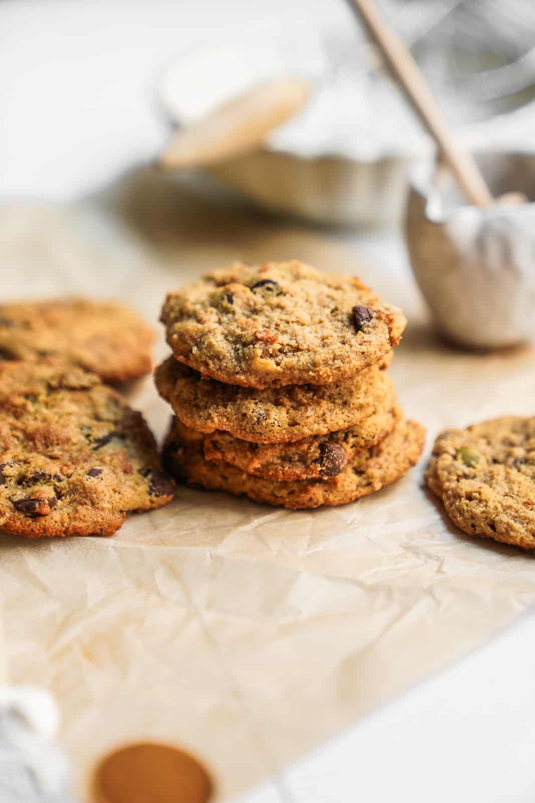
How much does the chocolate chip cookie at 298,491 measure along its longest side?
7.5 cm
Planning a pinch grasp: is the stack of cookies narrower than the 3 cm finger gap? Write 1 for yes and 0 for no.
0
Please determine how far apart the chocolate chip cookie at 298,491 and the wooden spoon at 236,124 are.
20.1 cm
